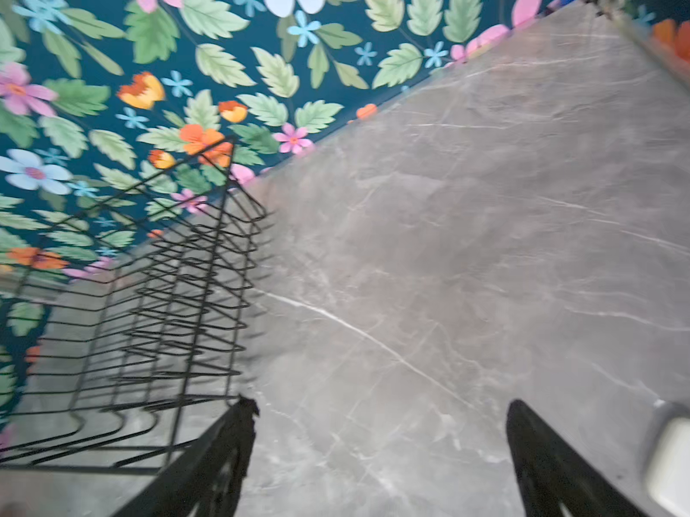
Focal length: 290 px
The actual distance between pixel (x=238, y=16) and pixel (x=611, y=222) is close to 454 mm.
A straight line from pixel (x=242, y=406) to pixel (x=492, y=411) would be 221 mm long.
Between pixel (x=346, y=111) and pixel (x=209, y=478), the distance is 476 mm.
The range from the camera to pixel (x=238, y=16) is 356 mm.
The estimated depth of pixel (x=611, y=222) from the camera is 230 mm.
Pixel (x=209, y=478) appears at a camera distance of 78 mm.
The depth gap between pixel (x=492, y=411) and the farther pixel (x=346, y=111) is 232 mm.
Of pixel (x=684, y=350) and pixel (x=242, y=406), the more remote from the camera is pixel (x=684, y=350).
